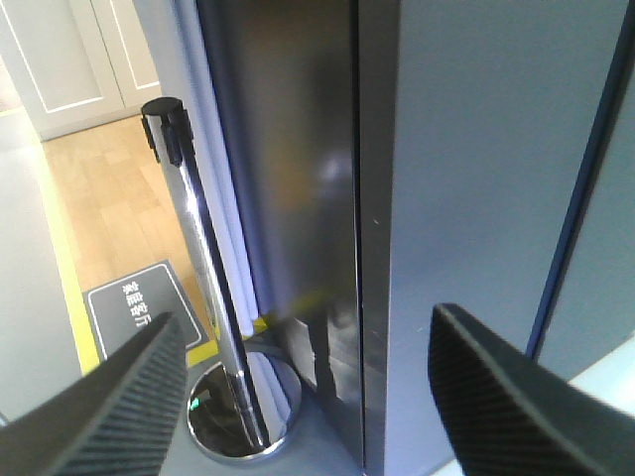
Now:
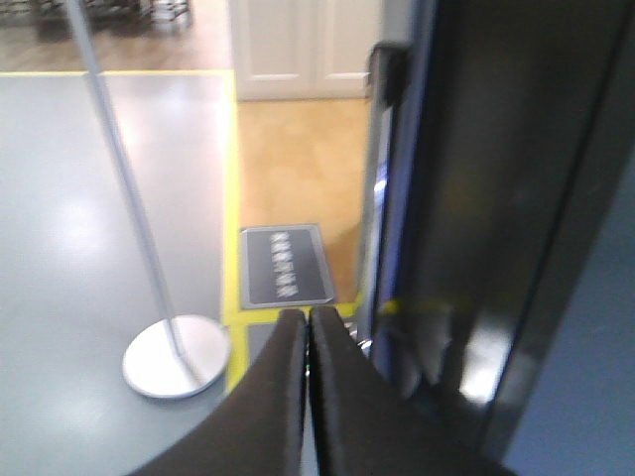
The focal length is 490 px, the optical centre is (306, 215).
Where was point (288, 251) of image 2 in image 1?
[141, 303]
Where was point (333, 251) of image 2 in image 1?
[190, 284]
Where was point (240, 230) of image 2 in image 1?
[85, 295]
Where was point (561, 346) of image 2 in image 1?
[396, 357]
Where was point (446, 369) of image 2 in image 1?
[322, 378]
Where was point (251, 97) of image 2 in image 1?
[57, 133]
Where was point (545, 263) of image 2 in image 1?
[361, 290]
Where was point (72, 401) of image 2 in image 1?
out of view
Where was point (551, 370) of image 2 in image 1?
[396, 377]
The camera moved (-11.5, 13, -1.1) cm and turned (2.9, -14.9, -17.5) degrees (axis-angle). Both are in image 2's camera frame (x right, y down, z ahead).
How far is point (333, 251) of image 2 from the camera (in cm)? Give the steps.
Same point in image 1: (190, 284)
Lens distortion: small
Corrected for the turn = (190, 284) rotated by (-2.9, 14.9, 17.5) degrees = (299, 288)
Disparity in y = 288 - 251 = 37 px
Pixels from centre = 288 - 215 = 73 px
Depth = (focal length * move down - pixels from centre * move ahead) / disparity = (490 * 13 - 73 * (-1.1)) / 37 = (6370 - (-80.3)) / 37 = 6450.3 / 37 = 174.3 cm
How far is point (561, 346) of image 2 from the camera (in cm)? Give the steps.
Same point in image 1: (396, 357)
Lens distortion: small
Corrected for the turn = (396, 357) rotated by (-2.9, 14.9, 17.5) degrees = (481, 439)
Disparity in y = 439 - 346 = 93 px
Pixels from centre = 439 - 215 = 224 px
Depth = (focal length * move down - pixels from centre * move ahead) / disparity = (490 * 13 - 224 * (-1.1)) / 93 = (6370 - (-246.4)) / 93 = 6616.4 / 93 = 71.1 cm
